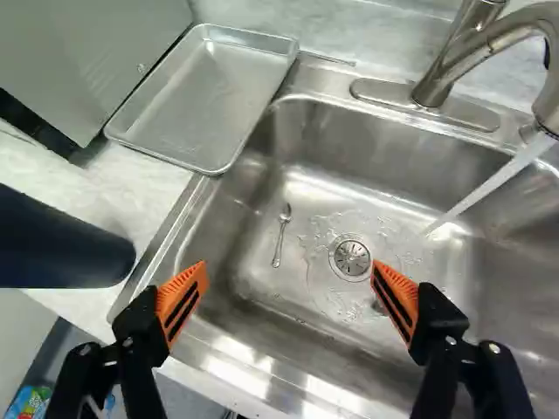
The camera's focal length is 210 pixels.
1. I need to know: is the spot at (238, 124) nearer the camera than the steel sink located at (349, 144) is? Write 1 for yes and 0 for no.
1
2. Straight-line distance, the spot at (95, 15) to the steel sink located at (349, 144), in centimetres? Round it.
45
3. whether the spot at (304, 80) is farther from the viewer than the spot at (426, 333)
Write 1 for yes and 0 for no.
1
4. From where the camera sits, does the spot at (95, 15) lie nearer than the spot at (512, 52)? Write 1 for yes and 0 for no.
1
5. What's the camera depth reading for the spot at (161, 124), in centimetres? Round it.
37
